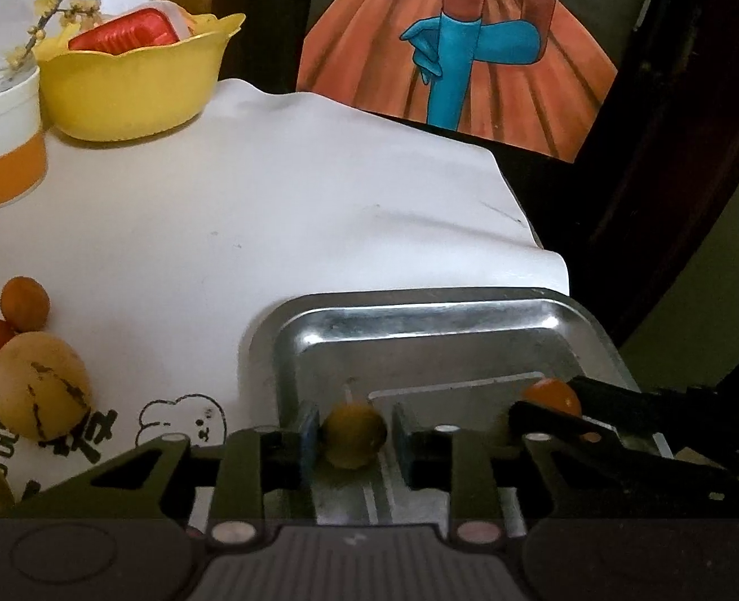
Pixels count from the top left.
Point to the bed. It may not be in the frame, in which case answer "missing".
missing

In the actual world, point column 55, row 325 is how far from the orange fruit seen at column 23, row 304? It may not be in the frame, in which case answer "missing".
26 mm.

How far does the camera sit from the small yellow-green fruit seen at column 353, row 436? It may not be in the frame, in which case answer "missing".
144 mm.

Does the photo show a yellow bowl? Reply YES or NO.
YES.

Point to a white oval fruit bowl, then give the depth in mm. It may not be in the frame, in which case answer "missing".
missing

